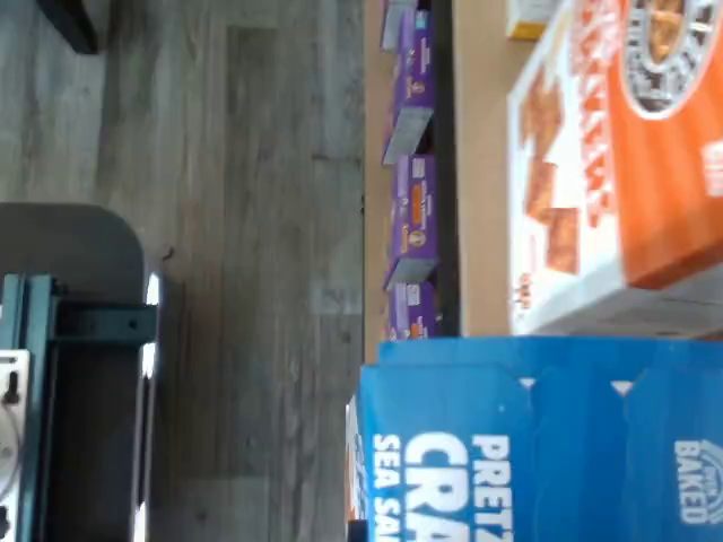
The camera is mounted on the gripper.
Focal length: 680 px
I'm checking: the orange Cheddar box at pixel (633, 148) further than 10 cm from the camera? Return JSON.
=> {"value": true}
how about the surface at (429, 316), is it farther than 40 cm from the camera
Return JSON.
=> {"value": true}
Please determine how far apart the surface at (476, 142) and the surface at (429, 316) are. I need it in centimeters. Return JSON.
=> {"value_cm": 45.5}
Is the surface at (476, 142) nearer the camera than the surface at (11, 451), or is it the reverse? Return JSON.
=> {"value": "surface at (476, 142)"}
